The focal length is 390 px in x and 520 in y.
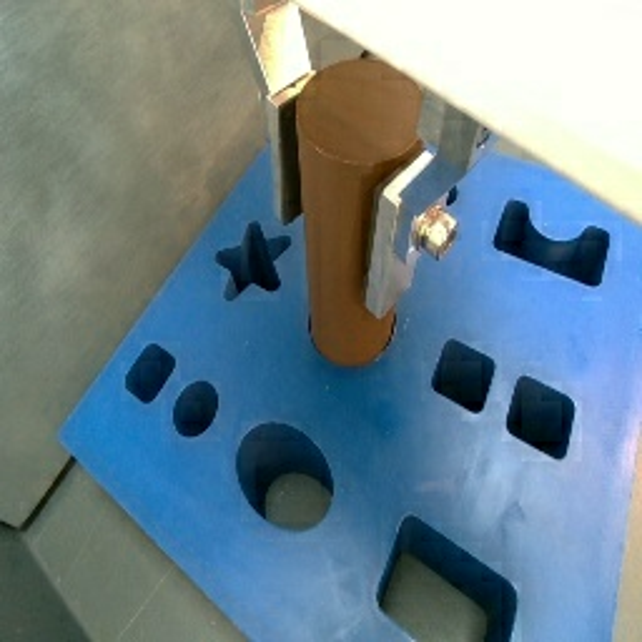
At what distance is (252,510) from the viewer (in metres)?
0.167

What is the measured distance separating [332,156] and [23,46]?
236 millimetres

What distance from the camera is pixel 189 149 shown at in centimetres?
28.9

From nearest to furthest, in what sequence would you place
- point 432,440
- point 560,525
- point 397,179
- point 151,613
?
point 397,179
point 560,525
point 432,440
point 151,613

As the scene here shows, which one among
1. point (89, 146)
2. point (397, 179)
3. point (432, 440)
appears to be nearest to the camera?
point (397, 179)

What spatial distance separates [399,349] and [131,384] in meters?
0.138

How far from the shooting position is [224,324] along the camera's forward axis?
0.685 ft

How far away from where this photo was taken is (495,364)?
0.578 ft

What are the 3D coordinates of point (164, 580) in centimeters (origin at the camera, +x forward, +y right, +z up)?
(20.2, -7.7, -10.0)

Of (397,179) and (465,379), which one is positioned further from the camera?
(465,379)

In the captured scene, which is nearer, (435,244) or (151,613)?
(435,244)

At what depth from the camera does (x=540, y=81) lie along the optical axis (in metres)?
0.064

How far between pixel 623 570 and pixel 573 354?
0.256 ft

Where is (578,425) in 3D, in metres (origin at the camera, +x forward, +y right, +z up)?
(0.157, 0.107, -0.031)

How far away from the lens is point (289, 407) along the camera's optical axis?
186mm

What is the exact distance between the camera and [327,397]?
0.611ft

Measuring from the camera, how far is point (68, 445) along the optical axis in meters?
0.190

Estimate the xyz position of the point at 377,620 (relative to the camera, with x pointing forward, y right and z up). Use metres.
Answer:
(0.137, 0.023, -0.078)

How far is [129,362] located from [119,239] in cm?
8.5

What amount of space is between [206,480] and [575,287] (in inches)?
7.38

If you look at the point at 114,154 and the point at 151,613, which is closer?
the point at 151,613

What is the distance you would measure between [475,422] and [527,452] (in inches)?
0.86

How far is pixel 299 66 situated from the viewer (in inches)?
5.35
